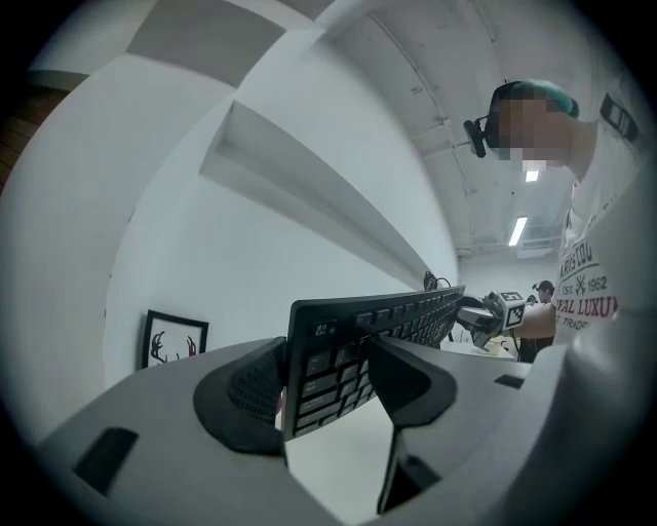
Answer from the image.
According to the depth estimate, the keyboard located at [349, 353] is 3.6 inches from the camera.
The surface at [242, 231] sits 16.1 inches from the camera.
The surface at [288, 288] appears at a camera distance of 19.5 inches.
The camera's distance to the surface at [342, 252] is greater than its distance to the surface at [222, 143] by 12.9 inches.
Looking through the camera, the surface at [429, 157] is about 64.2 inches away.
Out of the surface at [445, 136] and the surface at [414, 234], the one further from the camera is the surface at [445, 136].
